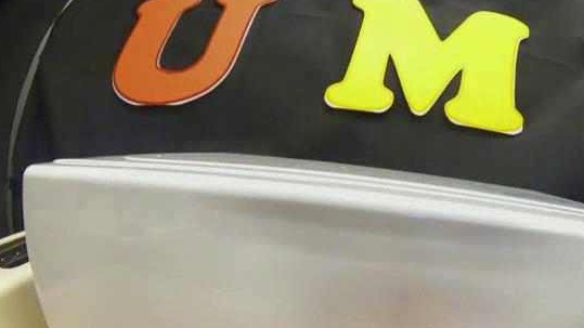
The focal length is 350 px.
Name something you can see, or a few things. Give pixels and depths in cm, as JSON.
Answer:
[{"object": "white microwave", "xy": [313, 312], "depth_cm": 11.6}]

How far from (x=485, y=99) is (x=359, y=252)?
0.54 meters

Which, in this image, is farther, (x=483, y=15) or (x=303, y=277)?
(x=483, y=15)

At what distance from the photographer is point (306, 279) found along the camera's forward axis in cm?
11.6

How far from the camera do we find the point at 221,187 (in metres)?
0.12

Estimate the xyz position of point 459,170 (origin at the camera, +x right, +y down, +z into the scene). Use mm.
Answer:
(273, 6, 523)

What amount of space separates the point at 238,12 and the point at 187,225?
24.71 inches

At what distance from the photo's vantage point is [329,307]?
0.11 m

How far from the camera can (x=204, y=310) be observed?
126 mm

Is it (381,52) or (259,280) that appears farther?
(381,52)

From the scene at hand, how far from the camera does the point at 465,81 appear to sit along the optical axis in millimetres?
543

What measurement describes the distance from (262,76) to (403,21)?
272 mm

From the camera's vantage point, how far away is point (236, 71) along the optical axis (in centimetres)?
61.6

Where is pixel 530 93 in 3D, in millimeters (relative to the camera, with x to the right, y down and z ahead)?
(405, -171, 512)

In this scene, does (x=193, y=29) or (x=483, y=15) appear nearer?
(x=483, y=15)

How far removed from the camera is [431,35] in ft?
1.86

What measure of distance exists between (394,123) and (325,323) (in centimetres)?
49.1

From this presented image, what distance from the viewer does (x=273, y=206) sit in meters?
0.12
